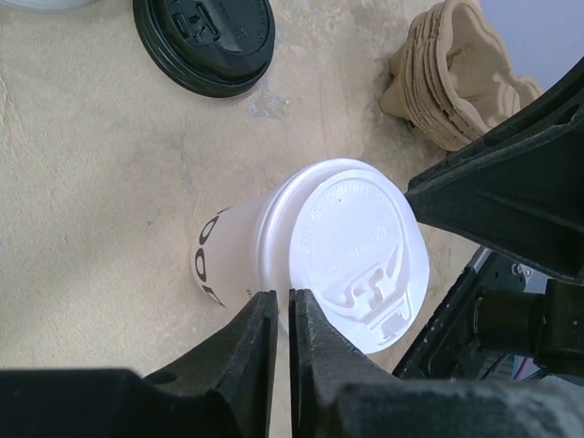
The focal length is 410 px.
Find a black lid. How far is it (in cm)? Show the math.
Position in the image: (206, 38)
Endpoints: (147, 48), (272, 48)
Apparent size = 272 - 147 = 125 px
Physical size ~ 7.8 cm
Distance = focal length * physical size / apparent size = 410 * 7.8 / 125 = 25.6 cm
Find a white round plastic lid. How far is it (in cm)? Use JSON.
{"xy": [359, 261], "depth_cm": 17.3}
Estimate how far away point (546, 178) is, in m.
0.15
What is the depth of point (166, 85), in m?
0.25
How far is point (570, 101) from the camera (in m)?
0.14
